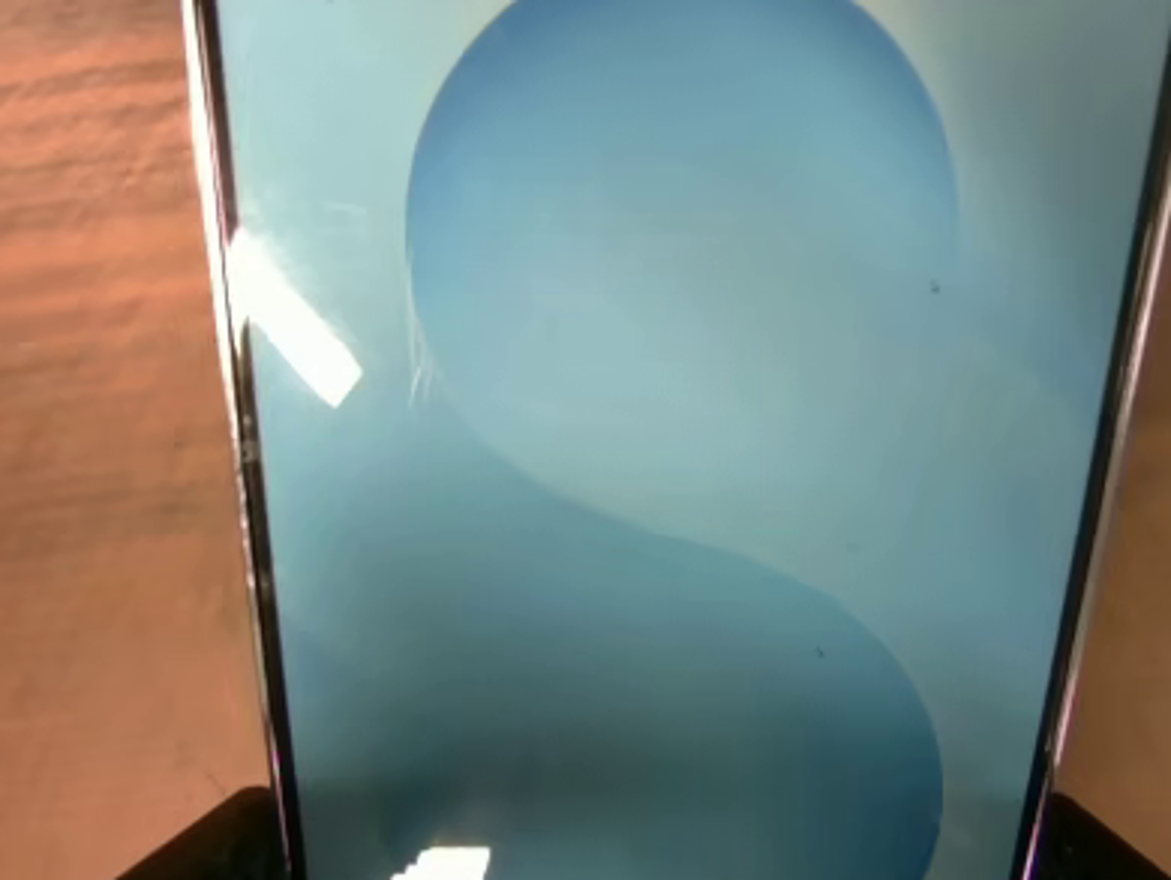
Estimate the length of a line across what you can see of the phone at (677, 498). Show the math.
Real size ≈ 7.2 cm
Endpoints: (247, 498), (1103, 498)
Apparent size = 1103 - 247 = 856 px
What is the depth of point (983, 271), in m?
0.07
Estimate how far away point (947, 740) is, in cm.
8.6
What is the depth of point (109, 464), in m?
0.09
